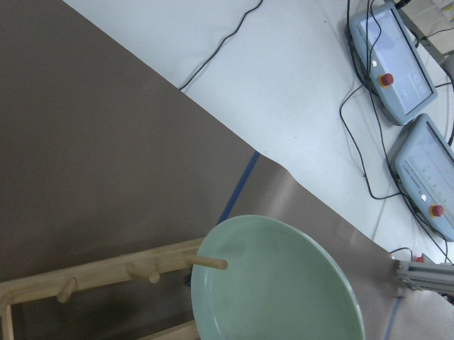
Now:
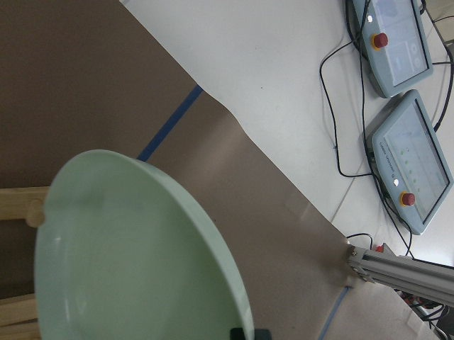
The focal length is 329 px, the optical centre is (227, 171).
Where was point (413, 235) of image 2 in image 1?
[448, 242]
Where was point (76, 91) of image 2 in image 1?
[175, 173]
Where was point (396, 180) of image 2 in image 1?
[423, 196]
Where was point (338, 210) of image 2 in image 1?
[376, 229]
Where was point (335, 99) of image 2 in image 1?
[356, 134]
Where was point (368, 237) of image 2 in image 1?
[408, 250]
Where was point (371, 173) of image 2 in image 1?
[399, 192]
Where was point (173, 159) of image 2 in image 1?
[246, 211]
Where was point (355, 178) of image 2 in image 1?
[386, 199]
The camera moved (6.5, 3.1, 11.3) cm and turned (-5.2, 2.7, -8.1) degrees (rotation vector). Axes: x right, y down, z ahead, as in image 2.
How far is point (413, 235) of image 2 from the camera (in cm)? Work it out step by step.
In image 1: (448, 242)
Lens distortion: small
Without the rotation = (448, 242) rotated by (5.2, -2.7, 8.1) degrees = (413, 238)
Parallax in y = 238 - 235 = 3 px, too small to triangulate
Estimated depth ~ 82.7 cm
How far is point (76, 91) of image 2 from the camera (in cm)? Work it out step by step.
In image 1: (175, 173)
Lens distortion: small
Without the rotation = (175, 173) rotated by (5.2, -2.7, 8.1) degrees = (161, 134)
Parallax in x = 161 - 76 = 85 px
Pixels from centre = 161 - 227 = -66 px
Depth = (focal length * move right - pixels from centre * move ahead) / parallax = (329 * 6.5 - (-66) * 11.3) / 85 = (2138.5 - (-745.8)) / 85 = 2884.3 / 85 = 33.9 cm
